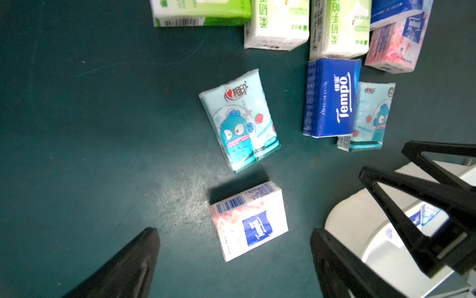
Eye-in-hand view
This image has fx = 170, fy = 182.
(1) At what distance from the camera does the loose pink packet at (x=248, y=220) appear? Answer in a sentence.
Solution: The loose pink packet at (x=248, y=220) lies at roughly 16.1cm from the camera.
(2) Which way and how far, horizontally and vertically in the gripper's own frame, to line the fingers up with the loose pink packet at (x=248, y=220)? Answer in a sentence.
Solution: In the end effector's frame, pointing the fingers straight at the loose pink packet at (x=248, y=220) calls for a shift of 1.2cm right and 4.6cm down.
